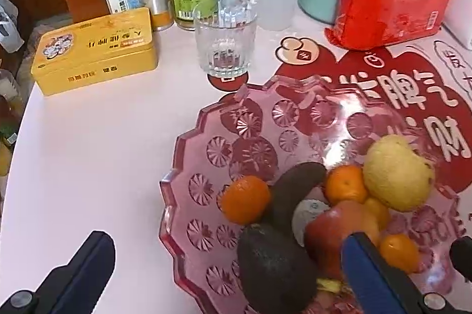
**Teleop here, how wide is the small orange at (247, 196) so I can set the jaws? Tell me briefly.**
About 0.037 metres.

**Between the apple and the yellow box at (106, 47), which is nearer the lens? Tell me briefly.**
The apple is in front.

